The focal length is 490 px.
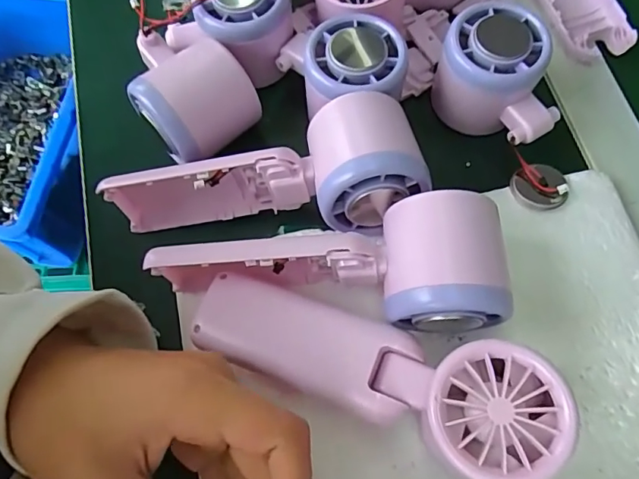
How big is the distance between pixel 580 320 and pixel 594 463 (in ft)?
0.220

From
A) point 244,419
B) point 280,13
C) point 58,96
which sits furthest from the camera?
point 58,96

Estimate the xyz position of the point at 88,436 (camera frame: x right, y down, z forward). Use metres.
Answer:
(-0.084, 0.072, 0.179)

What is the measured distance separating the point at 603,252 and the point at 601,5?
0.175 meters

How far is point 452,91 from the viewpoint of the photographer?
27.9 centimetres

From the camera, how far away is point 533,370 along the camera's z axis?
0.622 ft

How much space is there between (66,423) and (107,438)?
1.8 centimetres

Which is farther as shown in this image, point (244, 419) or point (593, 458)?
point (593, 458)

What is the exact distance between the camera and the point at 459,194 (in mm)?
219

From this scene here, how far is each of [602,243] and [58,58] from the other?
29.85 inches

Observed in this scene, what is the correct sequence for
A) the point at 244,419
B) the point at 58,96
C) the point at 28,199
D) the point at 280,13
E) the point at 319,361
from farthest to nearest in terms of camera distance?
1. the point at 58,96
2. the point at 28,199
3. the point at 280,13
4. the point at 319,361
5. the point at 244,419

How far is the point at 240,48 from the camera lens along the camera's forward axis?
27.8 centimetres

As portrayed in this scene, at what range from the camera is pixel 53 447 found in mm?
180

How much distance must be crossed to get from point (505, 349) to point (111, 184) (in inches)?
7.94

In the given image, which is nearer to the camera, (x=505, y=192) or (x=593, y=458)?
(x=593, y=458)

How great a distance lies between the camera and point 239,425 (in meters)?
0.179

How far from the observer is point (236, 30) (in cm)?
26.9

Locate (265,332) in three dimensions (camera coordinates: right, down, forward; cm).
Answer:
(-2.5, 4.3, 22.6)

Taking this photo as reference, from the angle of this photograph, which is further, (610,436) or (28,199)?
(28,199)

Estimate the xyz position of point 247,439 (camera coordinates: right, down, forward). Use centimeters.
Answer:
(-2.6, 7.3, 17.9)

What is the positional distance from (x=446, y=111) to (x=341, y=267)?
13.4cm

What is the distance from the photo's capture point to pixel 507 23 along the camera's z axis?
0.883 ft

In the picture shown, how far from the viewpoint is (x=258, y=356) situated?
0.738 ft
